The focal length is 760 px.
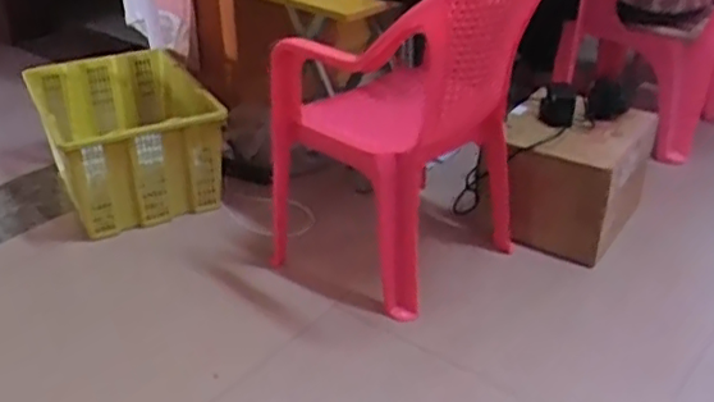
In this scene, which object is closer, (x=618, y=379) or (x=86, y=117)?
(x=618, y=379)

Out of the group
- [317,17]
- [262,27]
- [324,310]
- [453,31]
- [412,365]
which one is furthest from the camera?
[262,27]

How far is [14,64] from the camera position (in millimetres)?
2303

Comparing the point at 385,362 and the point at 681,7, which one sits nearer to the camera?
the point at 385,362

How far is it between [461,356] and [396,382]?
0.433 meters

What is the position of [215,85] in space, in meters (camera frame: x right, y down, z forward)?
(-0.358, -0.293, 1.926)

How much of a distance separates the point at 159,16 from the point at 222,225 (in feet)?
2.010

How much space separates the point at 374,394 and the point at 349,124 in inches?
20.95

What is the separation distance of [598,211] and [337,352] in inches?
19.89

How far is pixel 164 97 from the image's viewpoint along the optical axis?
6.175 feet

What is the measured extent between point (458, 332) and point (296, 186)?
1.538 ft

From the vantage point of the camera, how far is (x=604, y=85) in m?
1.717

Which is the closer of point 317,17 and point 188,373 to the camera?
point 188,373

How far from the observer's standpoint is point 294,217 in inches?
64.42

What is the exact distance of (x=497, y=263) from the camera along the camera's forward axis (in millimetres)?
1515

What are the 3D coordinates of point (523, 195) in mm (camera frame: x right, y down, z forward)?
(311, -11, 1414)

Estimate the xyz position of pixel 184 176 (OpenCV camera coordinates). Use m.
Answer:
(-0.357, -0.052, 1.576)

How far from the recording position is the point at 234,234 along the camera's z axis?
5.396 feet

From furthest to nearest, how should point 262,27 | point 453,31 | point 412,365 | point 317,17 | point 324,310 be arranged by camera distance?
point 262,27, point 317,17, point 324,310, point 412,365, point 453,31

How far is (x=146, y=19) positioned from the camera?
194.6 centimetres

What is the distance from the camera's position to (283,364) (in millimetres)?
1298

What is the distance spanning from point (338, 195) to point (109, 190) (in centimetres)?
47.1

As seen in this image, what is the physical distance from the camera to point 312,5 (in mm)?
1539
